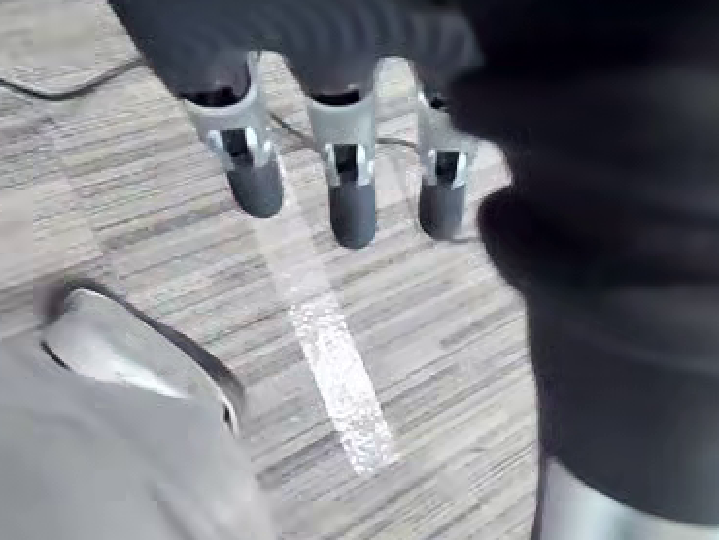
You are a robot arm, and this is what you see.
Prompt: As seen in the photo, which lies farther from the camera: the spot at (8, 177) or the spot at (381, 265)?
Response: spot at (381, 265)

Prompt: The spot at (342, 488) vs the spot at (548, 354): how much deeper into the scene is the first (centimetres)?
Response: 56.7

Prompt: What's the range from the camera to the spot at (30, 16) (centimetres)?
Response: 54.3

